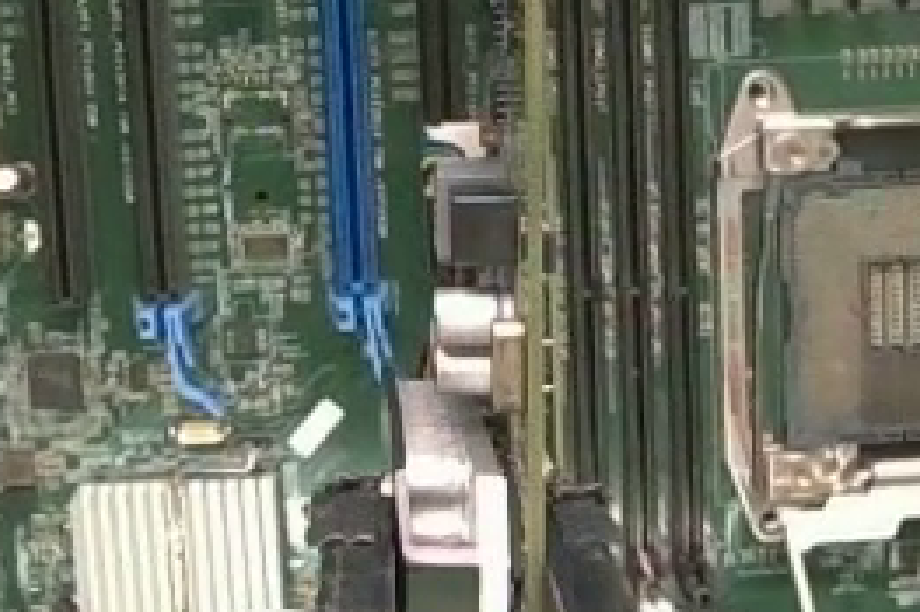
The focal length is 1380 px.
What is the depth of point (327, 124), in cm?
28.6
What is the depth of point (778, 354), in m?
0.295
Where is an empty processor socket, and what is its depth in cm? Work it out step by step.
Location: (897, 299)
Opposite edges: (890, 113), (900, 525)
Apparent span = sqrt((900 - 890)^2 + (525 - 113)^2) = 412 px
Real span ≈ 8.7 cm
Depth = focal length * real span / apparent span = 1380 * 8.7 / 412 = 29.1 cm
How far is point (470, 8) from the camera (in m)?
0.289
